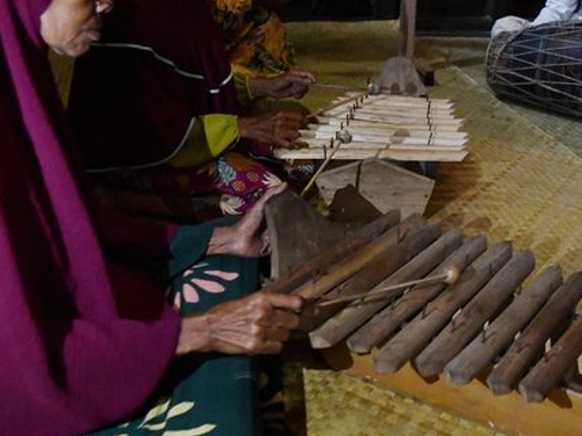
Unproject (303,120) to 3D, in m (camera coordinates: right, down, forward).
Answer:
(0.05, -0.35, 3.04)

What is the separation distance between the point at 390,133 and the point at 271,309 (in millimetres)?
1305

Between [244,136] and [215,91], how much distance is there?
0.19 m

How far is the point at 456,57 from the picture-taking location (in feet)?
17.9

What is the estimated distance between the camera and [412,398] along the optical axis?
2144mm

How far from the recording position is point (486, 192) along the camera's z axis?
334 cm

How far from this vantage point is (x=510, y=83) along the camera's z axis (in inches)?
172

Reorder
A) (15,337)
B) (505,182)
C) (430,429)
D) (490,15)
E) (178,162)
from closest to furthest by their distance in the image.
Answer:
(15,337), (430,429), (178,162), (505,182), (490,15)

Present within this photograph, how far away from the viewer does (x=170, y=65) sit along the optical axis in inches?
107

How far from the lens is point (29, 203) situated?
5.37 feet

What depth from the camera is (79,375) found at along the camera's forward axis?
1.64 m

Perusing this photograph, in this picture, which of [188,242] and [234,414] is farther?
[188,242]

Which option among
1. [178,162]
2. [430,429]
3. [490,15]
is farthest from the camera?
[490,15]

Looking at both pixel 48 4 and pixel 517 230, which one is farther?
pixel 517 230

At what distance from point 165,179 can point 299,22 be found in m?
3.40

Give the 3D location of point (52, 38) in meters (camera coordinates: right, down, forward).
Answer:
(-0.44, -0.34, 1.64)

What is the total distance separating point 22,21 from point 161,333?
2.09ft

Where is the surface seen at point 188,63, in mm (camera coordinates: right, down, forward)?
(-325, -505, 2777)

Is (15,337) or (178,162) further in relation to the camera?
(178,162)

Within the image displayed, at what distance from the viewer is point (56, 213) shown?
1.70m

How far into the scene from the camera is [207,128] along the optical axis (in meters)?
2.71

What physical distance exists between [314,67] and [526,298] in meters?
3.13

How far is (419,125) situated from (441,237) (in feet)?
2.63
